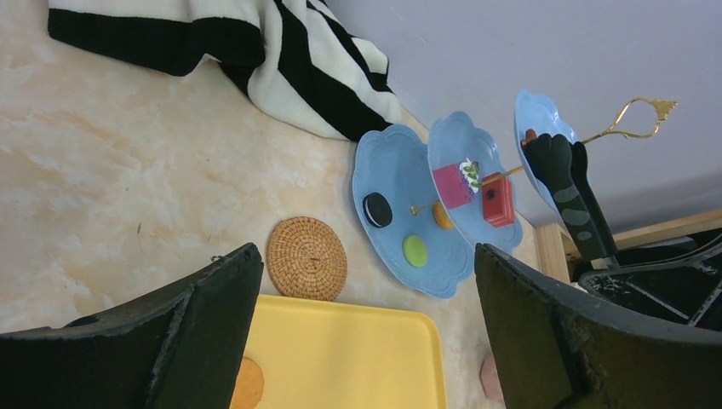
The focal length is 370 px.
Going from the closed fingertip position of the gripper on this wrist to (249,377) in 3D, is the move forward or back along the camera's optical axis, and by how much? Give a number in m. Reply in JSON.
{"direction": "forward", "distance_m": 0.145}

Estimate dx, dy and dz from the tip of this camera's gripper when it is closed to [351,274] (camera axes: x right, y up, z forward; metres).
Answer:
(-0.018, -0.062, 0.278)

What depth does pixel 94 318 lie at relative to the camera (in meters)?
0.080

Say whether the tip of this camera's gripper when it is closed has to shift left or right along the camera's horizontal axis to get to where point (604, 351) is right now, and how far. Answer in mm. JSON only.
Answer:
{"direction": "right", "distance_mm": 44}

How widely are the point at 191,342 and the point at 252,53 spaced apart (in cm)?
32.1

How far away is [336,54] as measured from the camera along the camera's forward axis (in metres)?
0.442

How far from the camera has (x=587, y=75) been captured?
1.911ft

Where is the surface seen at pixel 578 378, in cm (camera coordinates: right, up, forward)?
(4.4, -3.6, 7.6)

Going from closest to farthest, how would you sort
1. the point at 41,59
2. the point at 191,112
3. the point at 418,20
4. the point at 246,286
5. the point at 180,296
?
the point at 180,296 < the point at 246,286 < the point at 41,59 < the point at 191,112 < the point at 418,20

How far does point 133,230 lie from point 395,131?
0.370 m

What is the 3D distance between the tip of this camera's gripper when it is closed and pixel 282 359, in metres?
0.226

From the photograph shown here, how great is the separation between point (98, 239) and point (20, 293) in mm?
53

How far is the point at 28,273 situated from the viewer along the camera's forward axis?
239 mm

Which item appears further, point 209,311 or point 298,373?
point 298,373

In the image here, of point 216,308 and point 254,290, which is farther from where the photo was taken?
point 254,290

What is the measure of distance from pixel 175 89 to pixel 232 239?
0.158 m

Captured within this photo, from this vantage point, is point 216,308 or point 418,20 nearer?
point 216,308

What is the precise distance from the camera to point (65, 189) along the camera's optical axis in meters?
0.268

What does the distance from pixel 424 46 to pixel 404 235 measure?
30.7 centimetres

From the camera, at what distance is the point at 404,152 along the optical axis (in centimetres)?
56.9

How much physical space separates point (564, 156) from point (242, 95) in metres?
0.339

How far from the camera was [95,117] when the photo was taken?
11.72 inches

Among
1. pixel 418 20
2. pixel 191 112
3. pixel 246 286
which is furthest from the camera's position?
pixel 418 20

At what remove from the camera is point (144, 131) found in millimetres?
321

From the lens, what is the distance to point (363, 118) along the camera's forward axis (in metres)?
0.496

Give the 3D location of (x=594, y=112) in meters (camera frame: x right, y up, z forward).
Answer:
(0.395, 0.160, 0.632)

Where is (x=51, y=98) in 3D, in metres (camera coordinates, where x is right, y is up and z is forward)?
(-0.244, 0.082, 0.281)
